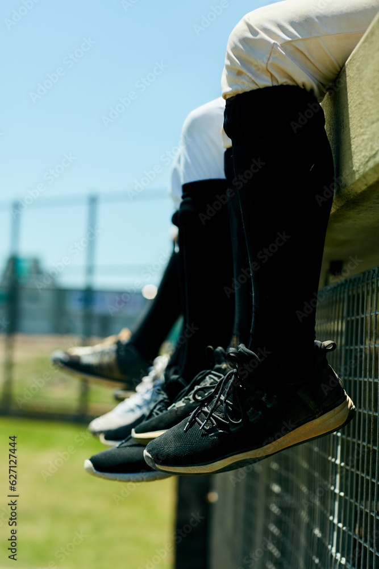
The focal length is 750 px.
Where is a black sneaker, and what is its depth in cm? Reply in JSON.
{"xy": [253, 418], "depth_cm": 95.9}
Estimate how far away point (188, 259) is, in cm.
119.7
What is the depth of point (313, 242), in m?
0.941
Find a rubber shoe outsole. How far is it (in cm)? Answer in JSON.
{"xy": [269, 449], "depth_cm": 96.7}
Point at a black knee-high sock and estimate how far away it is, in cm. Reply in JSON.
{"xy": [281, 210], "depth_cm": 92.9}
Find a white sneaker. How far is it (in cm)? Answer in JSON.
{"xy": [132, 404], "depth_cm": 138.1}
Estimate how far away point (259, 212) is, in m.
0.938
